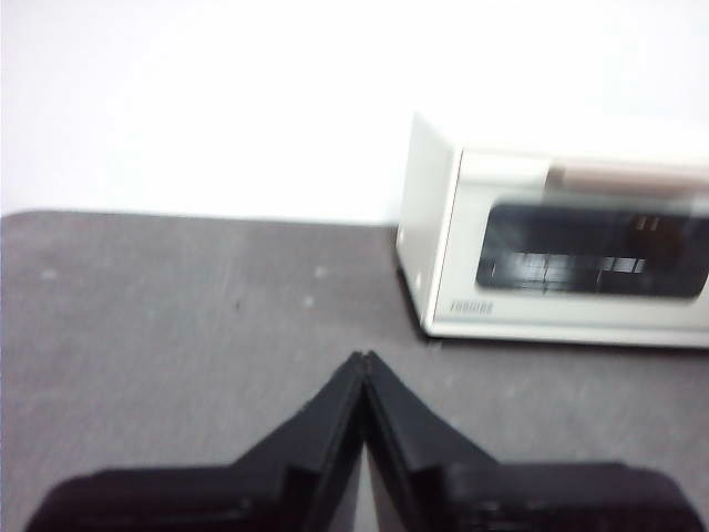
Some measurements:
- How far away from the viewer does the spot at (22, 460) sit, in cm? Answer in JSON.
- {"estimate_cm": 33.0}
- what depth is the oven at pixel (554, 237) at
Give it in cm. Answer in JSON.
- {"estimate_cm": 44.4}
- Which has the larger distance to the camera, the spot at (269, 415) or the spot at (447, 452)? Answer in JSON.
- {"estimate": "spot at (269, 415)"}
